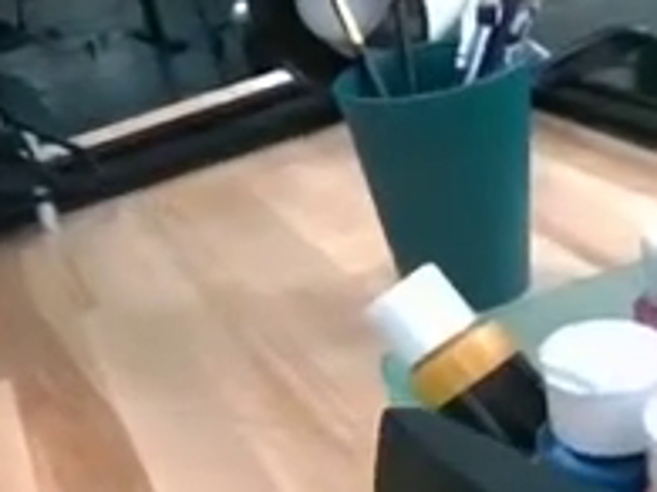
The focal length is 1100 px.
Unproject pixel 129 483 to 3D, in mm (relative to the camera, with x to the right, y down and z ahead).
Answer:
(-78, 94, 425)

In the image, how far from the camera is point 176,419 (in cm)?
46.6

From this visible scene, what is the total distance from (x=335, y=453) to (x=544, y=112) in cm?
36.8

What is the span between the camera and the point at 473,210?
0.48 m

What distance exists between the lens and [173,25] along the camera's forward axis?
431.9cm

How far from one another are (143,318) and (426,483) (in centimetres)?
47.8

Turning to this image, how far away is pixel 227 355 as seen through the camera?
0.51 meters

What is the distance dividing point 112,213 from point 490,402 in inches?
17.39

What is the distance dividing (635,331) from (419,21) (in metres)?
0.42

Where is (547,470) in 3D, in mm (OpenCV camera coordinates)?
(17, 18, 96)

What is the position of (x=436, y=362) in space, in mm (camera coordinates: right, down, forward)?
(29, 33, 328)

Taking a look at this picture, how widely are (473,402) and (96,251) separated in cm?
38.4

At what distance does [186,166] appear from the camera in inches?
30.28

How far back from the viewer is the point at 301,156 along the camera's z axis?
747 millimetres

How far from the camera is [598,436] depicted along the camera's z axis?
10.36 inches

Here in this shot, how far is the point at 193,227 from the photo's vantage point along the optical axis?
0.67m

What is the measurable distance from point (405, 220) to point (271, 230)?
15.8cm

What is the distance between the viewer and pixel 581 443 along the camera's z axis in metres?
0.27
